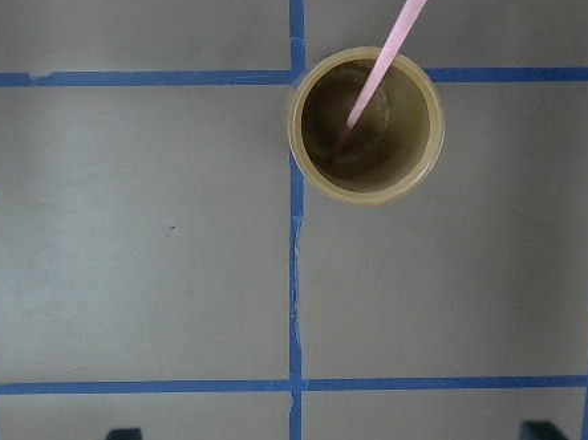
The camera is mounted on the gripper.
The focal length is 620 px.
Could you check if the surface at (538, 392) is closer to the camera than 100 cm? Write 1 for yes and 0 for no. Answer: 1
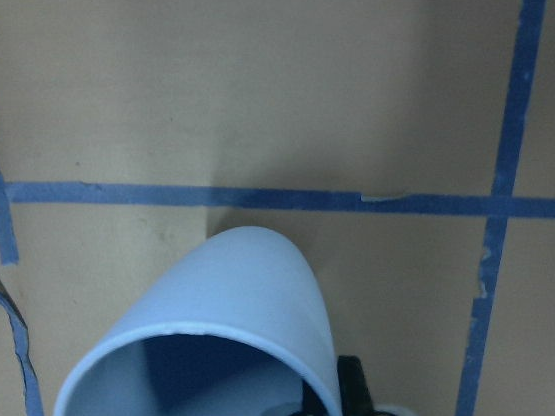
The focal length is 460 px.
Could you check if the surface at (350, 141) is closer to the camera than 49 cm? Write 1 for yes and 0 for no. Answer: 1
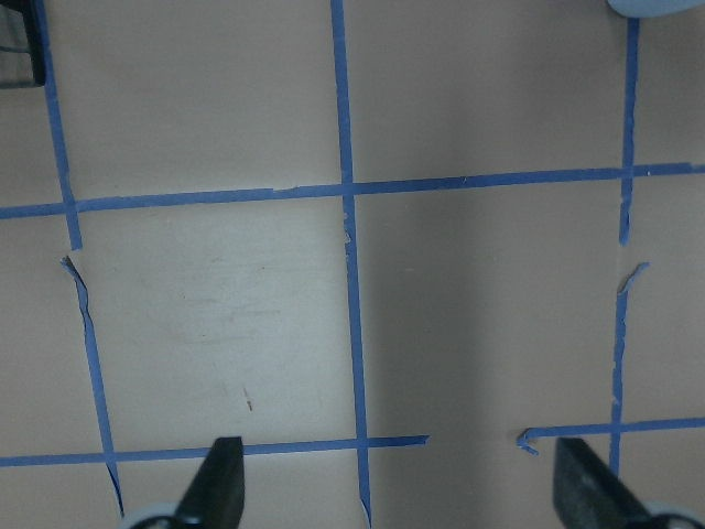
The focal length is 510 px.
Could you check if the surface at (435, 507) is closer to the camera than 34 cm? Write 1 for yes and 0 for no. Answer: 0
